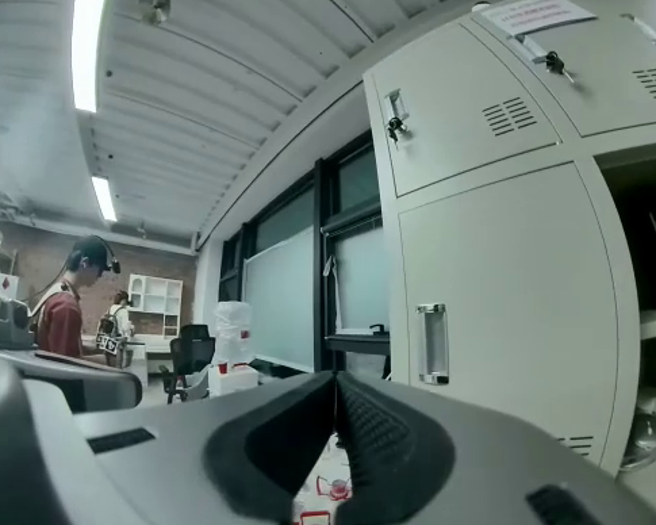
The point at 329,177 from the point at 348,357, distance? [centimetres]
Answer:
153.2cm
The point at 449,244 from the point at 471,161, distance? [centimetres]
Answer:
12.7cm
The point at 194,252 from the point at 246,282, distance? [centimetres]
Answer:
219.3cm
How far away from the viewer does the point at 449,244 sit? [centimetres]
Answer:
24.9cm
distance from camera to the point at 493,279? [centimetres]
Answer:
20.1cm
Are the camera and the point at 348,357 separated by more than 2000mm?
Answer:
no
